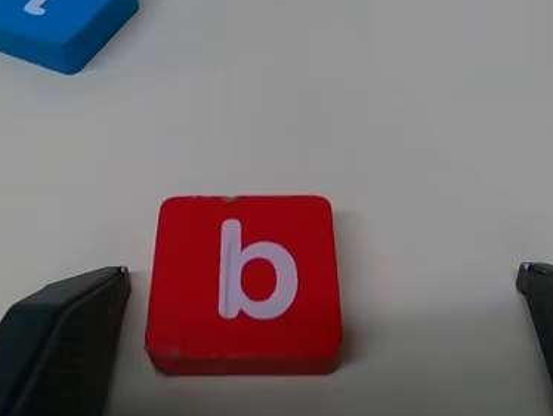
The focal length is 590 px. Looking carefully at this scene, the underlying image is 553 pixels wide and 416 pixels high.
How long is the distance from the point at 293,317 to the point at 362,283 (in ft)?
0.075

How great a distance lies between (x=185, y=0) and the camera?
164mm

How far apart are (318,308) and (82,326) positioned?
3.8 centimetres

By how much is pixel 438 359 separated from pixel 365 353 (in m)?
0.013

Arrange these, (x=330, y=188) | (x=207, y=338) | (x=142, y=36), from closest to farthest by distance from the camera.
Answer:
(x=207, y=338) < (x=330, y=188) < (x=142, y=36)

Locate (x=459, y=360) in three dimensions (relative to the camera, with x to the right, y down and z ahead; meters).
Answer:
(0.032, 0.027, 0.103)

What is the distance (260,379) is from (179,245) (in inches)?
1.07

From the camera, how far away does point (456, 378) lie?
0.101 m

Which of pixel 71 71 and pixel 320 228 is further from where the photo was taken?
pixel 71 71

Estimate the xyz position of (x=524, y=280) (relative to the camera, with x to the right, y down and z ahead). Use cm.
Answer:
(4.5, 1.3, 10.7)

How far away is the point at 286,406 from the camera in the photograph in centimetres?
9.7

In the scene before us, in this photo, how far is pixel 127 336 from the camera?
10.2 cm

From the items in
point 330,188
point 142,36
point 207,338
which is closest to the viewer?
point 207,338

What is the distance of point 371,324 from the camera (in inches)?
4.20

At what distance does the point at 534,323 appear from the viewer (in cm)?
10.3

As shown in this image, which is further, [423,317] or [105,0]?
[105,0]

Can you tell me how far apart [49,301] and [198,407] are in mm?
34

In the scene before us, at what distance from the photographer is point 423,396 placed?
0.099 m

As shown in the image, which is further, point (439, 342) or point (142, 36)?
point (142, 36)

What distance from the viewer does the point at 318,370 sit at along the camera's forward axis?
3.82 inches

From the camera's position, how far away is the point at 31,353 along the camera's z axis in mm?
65

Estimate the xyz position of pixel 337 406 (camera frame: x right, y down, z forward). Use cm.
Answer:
(1.0, 3.4, 9.7)
